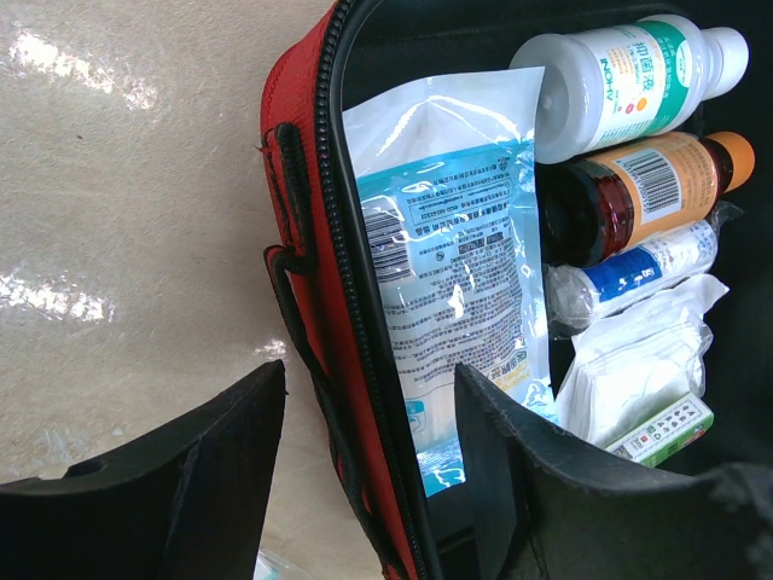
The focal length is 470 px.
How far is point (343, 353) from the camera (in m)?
0.126
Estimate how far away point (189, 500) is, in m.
0.076
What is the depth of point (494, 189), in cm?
18.2
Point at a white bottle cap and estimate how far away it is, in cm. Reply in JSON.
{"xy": [728, 47], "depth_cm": 18.9}
